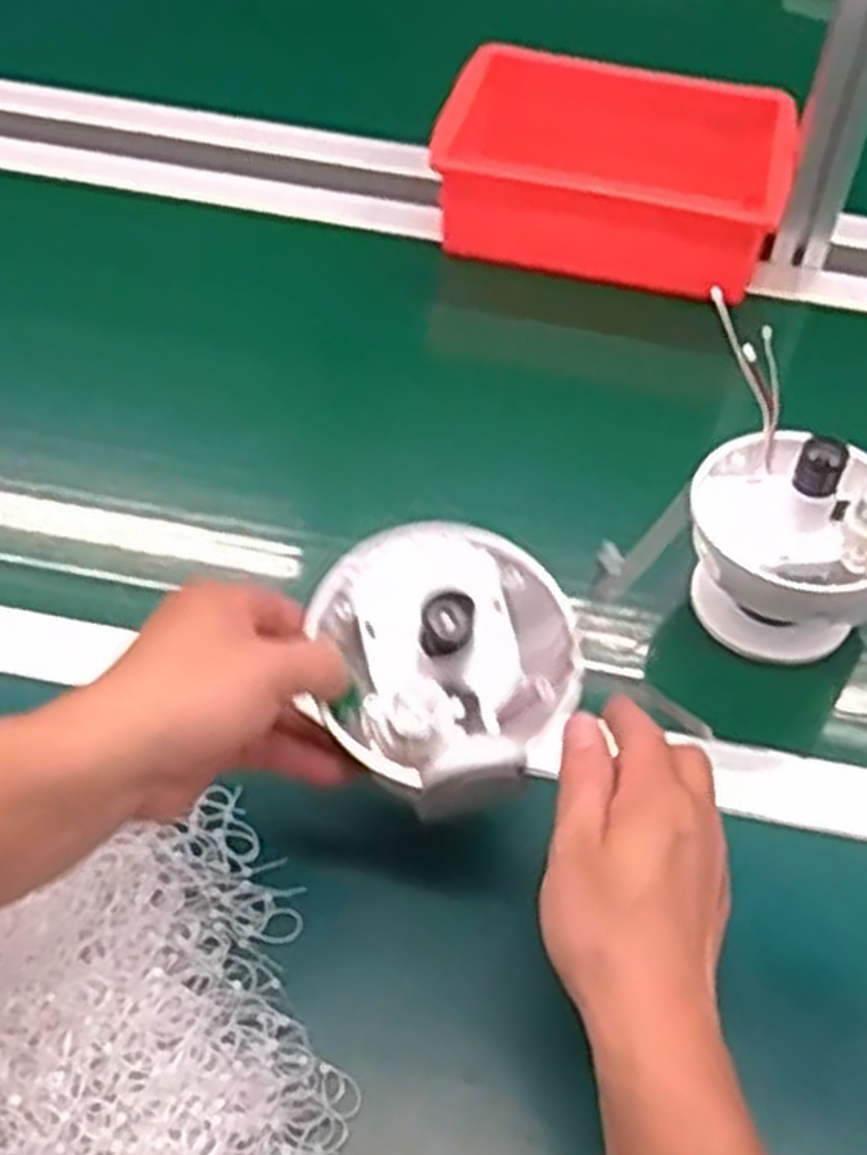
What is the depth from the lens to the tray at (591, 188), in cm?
81.9
